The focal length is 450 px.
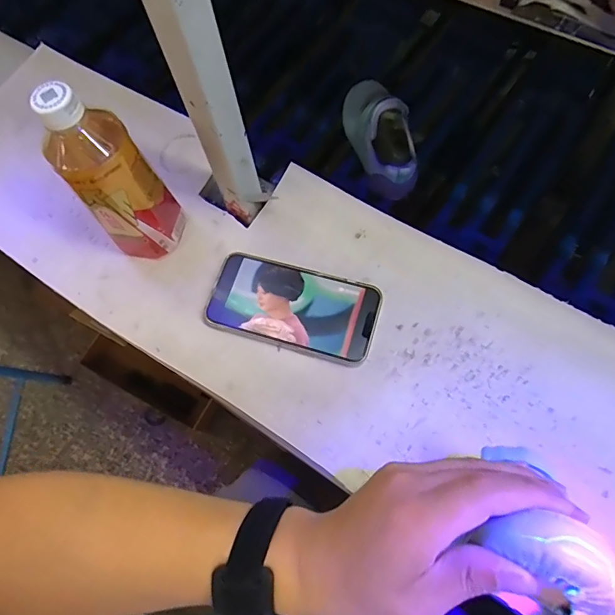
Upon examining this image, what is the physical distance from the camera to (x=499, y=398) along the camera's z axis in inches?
15.77

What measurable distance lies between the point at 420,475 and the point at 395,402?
16.0cm

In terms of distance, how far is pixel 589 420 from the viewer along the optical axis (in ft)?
1.275

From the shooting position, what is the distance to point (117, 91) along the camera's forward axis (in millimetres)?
540

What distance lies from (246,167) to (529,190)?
0.362 m

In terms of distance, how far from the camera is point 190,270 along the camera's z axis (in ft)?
1.503

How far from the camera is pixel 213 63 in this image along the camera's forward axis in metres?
0.315

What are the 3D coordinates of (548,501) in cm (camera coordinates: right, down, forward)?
(12.2, 9.9, 22.8)

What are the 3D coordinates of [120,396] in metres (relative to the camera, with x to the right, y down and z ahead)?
(-0.489, 0.233, 1.172)

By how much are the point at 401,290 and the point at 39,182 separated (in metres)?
0.419

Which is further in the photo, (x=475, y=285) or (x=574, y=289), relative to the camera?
(x=574, y=289)

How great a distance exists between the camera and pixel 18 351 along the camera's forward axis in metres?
1.207

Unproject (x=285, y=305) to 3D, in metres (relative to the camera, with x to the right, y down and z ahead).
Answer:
(-0.021, -0.002, 0.435)

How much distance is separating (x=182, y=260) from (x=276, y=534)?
0.290 meters

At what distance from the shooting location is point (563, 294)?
0.508 m

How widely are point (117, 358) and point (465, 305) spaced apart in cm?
95.7

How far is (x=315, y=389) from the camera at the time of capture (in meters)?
0.414

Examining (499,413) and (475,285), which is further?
(475,285)

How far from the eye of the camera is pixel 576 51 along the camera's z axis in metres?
0.570

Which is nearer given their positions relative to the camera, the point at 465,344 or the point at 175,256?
the point at 465,344

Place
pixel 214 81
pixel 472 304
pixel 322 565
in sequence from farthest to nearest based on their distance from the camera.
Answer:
pixel 472 304 > pixel 214 81 > pixel 322 565

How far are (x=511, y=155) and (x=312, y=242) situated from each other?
300mm

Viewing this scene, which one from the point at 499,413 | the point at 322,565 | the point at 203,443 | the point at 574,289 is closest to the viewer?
the point at 322,565
